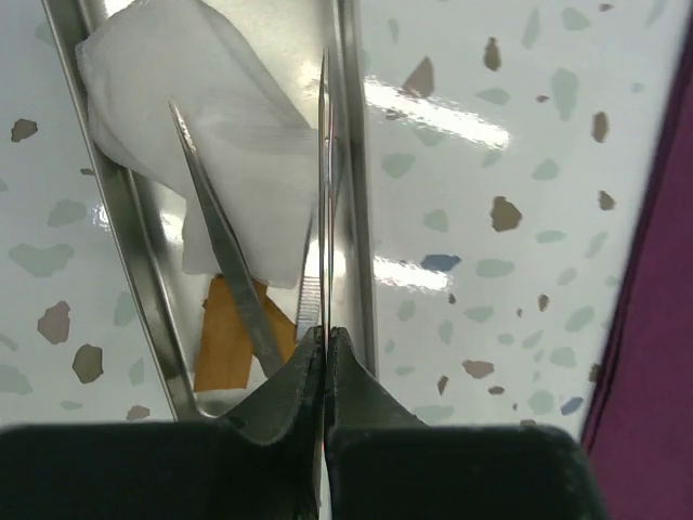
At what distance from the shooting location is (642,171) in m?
0.207

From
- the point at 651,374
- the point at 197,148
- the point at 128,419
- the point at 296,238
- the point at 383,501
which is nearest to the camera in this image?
the point at 383,501

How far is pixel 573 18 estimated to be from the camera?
6.75 inches

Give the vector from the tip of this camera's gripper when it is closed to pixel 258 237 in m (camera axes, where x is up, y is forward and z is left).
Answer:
(0.035, 0.022, 0.030)

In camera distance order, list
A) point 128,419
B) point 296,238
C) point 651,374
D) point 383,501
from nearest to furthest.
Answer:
point 383,501, point 296,238, point 128,419, point 651,374

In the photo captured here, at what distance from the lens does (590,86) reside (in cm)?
18.4

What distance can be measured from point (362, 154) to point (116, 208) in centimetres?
9.8

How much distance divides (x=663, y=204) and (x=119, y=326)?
0.267 m

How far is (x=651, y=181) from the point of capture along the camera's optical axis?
209mm

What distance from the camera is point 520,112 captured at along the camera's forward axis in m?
0.182

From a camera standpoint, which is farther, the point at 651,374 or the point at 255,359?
the point at 651,374

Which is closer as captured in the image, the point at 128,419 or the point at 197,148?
the point at 197,148

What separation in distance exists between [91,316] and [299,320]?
0.088 metres

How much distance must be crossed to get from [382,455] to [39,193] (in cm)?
17.6

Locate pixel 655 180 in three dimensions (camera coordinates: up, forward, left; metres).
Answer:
(0.041, 0.208, -0.151)

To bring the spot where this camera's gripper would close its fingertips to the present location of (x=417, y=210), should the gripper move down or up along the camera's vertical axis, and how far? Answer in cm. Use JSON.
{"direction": "up", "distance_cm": 4.8}

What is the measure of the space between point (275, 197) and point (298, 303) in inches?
2.12

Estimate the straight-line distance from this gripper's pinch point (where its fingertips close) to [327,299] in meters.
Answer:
0.047

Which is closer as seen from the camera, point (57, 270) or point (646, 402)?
point (57, 270)

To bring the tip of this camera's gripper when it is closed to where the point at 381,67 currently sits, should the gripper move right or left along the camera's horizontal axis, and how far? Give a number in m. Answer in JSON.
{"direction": "right", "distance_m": 0.019}

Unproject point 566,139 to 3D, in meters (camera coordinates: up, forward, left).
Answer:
(0.057, 0.192, -0.098)

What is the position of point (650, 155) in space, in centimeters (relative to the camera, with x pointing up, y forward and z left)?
(5.3, 20.4, -14.5)

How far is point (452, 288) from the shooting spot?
0.211 meters

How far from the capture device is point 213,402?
206 mm

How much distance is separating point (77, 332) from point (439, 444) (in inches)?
7.57

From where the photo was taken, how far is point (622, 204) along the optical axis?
0.212m

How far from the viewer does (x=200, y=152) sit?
14.8 centimetres
